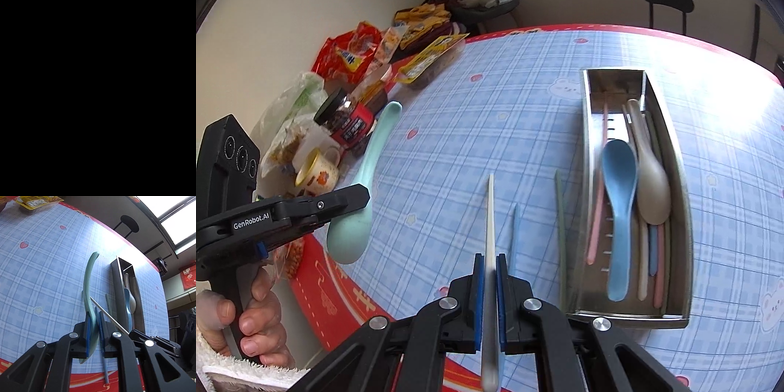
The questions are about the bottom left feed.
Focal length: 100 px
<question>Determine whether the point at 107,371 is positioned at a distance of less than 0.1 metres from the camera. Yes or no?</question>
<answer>No</answer>
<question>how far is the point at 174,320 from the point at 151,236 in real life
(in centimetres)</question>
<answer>265.6 centimetres</answer>
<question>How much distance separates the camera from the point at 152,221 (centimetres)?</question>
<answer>93.4 centimetres</answer>
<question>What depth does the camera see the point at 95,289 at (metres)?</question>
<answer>0.293 metres</answer>
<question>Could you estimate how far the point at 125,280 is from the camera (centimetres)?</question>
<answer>37.2 centimetres</answer>
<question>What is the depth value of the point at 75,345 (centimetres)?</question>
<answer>7.2 centimetres</answer>
